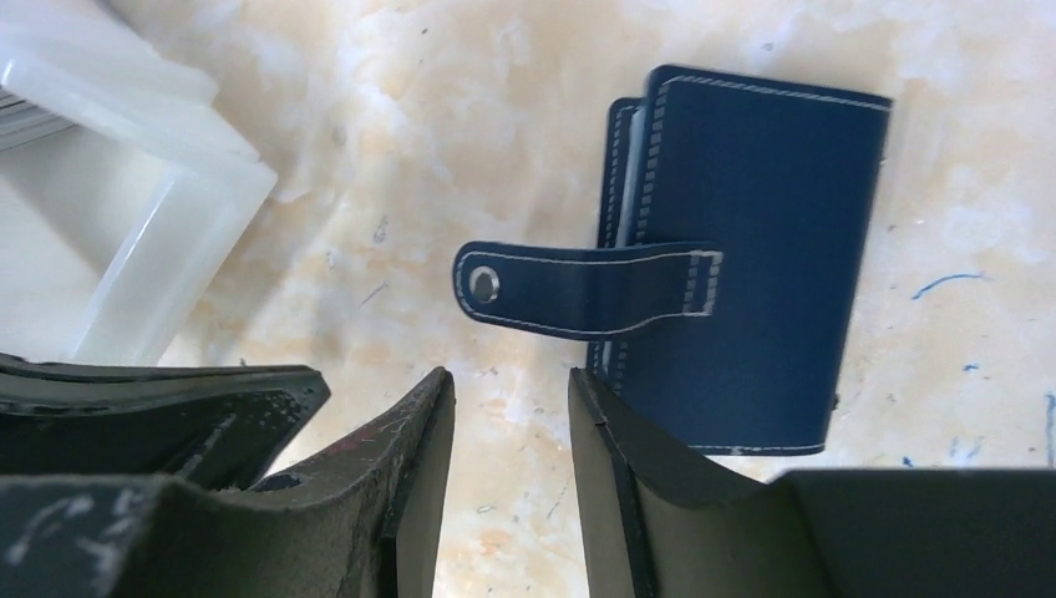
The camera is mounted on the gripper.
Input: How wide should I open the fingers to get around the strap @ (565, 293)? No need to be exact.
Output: 2 centimeters
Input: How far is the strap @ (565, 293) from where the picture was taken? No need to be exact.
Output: 13 centimeters
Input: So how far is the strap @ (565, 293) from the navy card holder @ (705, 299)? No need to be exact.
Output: 4 centimeters
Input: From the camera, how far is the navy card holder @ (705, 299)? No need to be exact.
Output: 15 centimeters
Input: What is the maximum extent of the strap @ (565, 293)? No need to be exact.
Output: 7 centimeters
